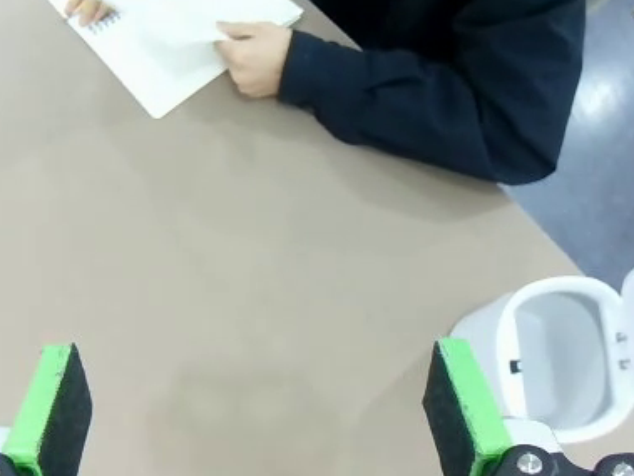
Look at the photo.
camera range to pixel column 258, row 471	53.0 cm.
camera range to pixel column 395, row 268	59.9 cm.
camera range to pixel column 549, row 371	58.0 cm.
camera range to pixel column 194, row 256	58.0 cm.
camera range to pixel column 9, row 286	54.8 cm.
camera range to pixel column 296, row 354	56.4 cm.
